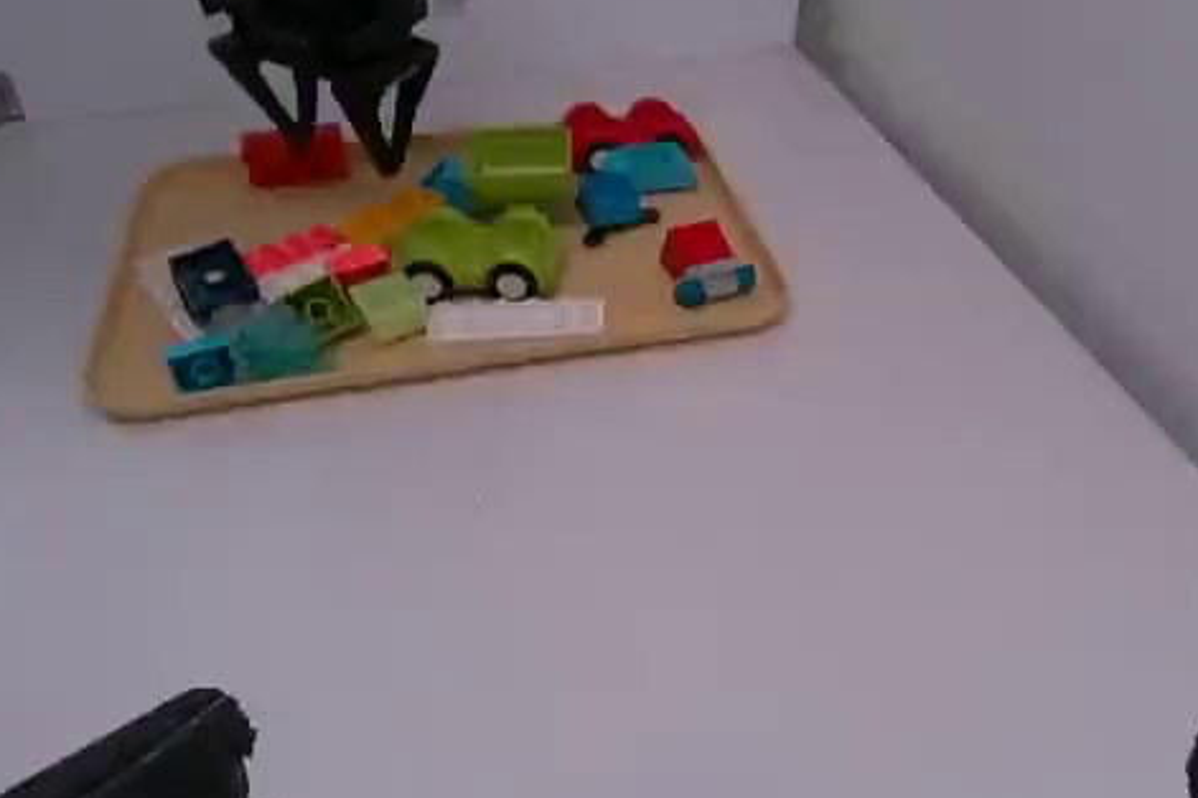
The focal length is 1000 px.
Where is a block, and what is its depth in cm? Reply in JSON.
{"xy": [392, 308], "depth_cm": 53.5}
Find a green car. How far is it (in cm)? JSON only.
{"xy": [509, 257], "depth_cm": 56.8}
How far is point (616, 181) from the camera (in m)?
0.638
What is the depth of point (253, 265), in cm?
57.8
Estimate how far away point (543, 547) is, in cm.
44.1
